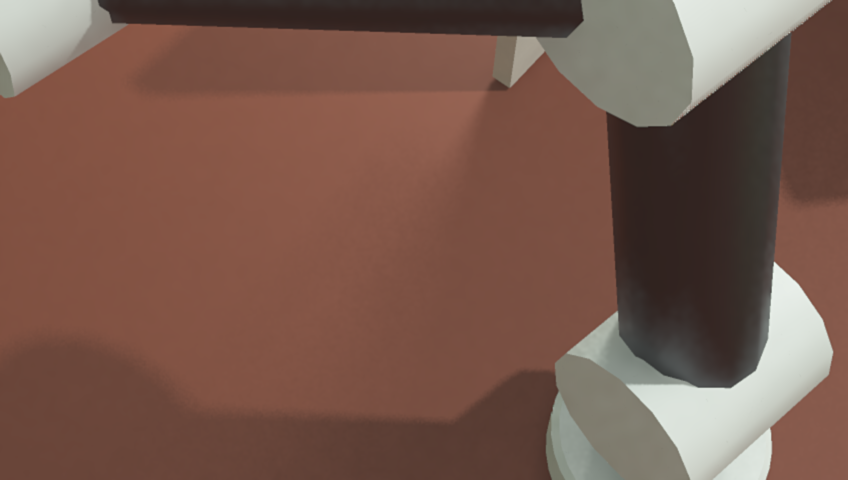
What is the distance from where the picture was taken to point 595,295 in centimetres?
87.7

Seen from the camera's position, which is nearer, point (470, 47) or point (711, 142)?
point (711, 142)

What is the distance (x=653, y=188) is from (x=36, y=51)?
0.787 ft

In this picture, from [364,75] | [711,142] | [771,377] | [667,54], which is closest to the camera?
[667,54]

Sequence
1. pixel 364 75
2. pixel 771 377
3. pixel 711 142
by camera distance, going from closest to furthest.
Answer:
pixel 711 142 → pixel 771 377 → pixel 364 75

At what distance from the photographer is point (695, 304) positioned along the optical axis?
2.056ft

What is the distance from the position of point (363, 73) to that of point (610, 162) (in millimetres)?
375

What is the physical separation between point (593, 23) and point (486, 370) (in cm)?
37.5

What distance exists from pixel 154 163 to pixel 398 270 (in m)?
0.17

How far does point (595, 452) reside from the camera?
0.79 metres

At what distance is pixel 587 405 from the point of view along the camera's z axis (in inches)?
28.49

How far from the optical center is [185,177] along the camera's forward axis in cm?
90.7

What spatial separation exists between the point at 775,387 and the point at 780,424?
0.510ft

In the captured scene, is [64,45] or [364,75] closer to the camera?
[64,45]

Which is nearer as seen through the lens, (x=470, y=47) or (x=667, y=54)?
(x=667, y=54)

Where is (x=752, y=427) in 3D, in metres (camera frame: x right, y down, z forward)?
(0.154, 0.088, 0.694)

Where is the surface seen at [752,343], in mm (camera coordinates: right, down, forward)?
(148, 47, 665)

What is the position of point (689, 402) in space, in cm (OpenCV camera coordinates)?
(12.1, 7.4, 67.3)

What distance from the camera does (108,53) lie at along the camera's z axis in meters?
0.95

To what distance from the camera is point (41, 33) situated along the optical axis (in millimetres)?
539

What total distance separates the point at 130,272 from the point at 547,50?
406 millimetres

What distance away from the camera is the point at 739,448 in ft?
2.29

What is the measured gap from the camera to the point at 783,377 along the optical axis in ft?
2.28
